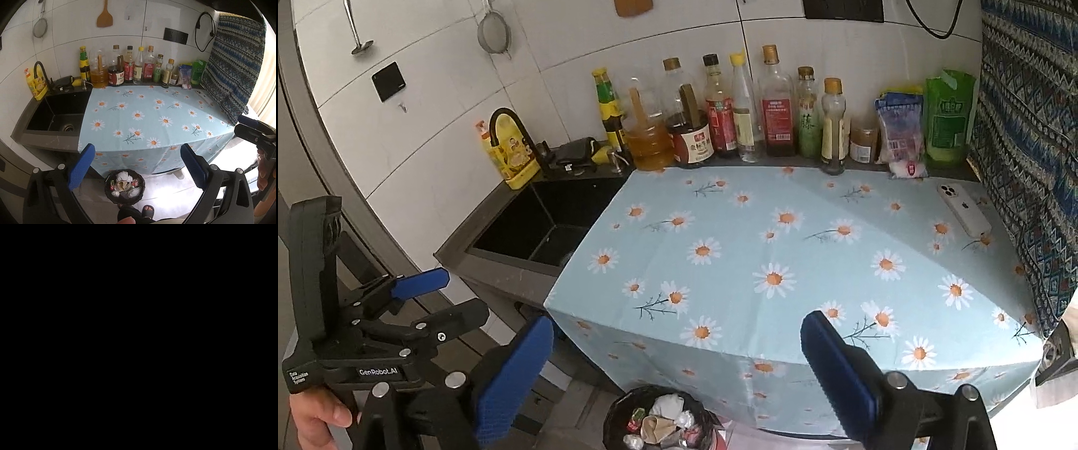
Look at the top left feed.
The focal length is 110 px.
Please report the distance between the lens and pixel <118, 198>.
0.515 metres
Estimate depth: the daisy tablecloth at <155, 112>.
0.517 metres
Is pixel <225, 126> farther from the camera than pixel <212, 106>, or is it the other way around?
pixel <212, 106>
Of pixel <155, 182> and pixel <142, 126>, is the latter farther from the camera? Reply YES or NO.
NO
Depth to pixel <125, 138>, please.
0.403 metres
Checking: how far is the daisy tablecloth at <155, 112> from pixel <155, 182>?
0.928 metres
What depth would a depth sensor at the camera report for pixel <201, 138>?
0.429 metres
